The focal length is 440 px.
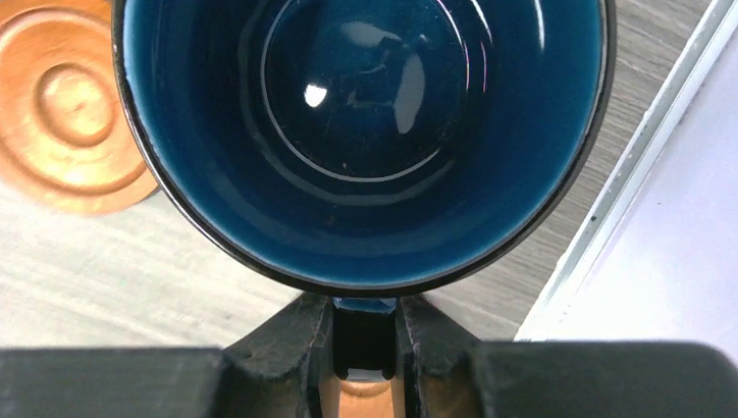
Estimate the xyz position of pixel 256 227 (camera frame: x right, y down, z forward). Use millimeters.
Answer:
(-27, 5, 105)

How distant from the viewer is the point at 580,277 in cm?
24.8

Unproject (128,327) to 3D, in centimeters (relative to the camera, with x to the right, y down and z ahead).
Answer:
(-14.4, 7.1, 26.2)

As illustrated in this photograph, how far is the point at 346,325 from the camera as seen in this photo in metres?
0.110

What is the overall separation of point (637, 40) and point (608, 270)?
4.79 inches

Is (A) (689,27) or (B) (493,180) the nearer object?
(B) (493,180)

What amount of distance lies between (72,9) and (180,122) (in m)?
0.156

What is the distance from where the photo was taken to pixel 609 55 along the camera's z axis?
9.2 cm

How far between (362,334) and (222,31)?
9.0cm

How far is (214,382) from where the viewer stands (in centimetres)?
3.9

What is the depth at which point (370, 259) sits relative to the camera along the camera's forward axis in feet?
0.354

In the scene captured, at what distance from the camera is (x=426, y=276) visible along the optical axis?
0.100 meters

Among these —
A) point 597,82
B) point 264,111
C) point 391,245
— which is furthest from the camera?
point 264,111

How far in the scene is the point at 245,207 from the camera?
0.356 feet

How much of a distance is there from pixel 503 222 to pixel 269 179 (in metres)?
0.067

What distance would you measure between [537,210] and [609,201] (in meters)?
0.168

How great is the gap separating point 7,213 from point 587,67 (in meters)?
0.292

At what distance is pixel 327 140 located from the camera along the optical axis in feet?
0.507

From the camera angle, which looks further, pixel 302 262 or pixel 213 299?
pixel 213 299

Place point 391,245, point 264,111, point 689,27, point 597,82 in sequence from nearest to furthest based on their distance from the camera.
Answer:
point 597,82 < point 391,245 < point 264,111 < point 689,27

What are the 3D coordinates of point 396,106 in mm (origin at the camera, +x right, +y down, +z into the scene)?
(9, -35, 153)

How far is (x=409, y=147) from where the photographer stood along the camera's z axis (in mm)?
155

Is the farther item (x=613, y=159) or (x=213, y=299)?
(x=213, y=299)
